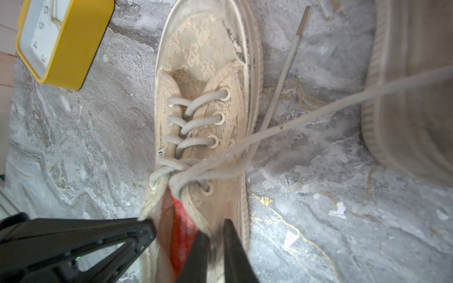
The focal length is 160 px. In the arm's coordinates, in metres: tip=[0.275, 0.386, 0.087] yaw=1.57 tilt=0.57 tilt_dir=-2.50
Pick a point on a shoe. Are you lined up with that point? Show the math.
Shoe: pixel (197, 52)
Spot straight below the gripper: (218, 229)
Error right in the image ≈ -0.028 m
Error up in the image ≈ 0.115 m
Image right, in the arm's axes = (cos(yaw), sin(yaw)) = (cos(1.57), sin(1.57)) = (0.001, 1.000)
Image up, in the arm's axes = (-sin(yaw), cos(yaw)) = (-1.000, 0.001)
Move = error right × image right + error up × image up = -0.028 × (0.001, 1.000) + 0.115 × (-1.000, 0.001) = (-0.115, -0.028) m
Goal = tip + move = (0.275, 0.386) + (-0.115, -0.028) = (0.160, 0.358) m
Distance to move = √((-0.115)² + (-0.028)²) = 0.118 m
Lined up (within 0.02 m)? 0.118 ≥ 0.02, so no
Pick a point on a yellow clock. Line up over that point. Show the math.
Yellow clock: pixel (62, 27)
Spot straight below the gripper: (218, 229)
Error right in the image ≈ -0.211 m
Error up in the image ≈ 0.176 m
Image right, in the arm's axes = (cos(yaw), sin(yaw)) = (cos(1.57), sin(1.57)) = (0.001, 1.000)
Image up, in the arm's axes = (-sin(yaw), cos(yaw)) = (-1.000, 0.001)
Move = error right × image right + error up × image up = -0.211 × (0.001, 1.000) + 0.176 × (-1.000, 0.001) = (-0.176, -0.211) m
Goal = tip + move = (0.275, 0.386) + (-0.176, -0.211) = (0.099, 0.175) m
Distance to move = √((-0.176)² + (-0.211)²) = 0.275 m
Lined up to begin with (within 0.02 m)? 0.275 ≥ 0.02, so no
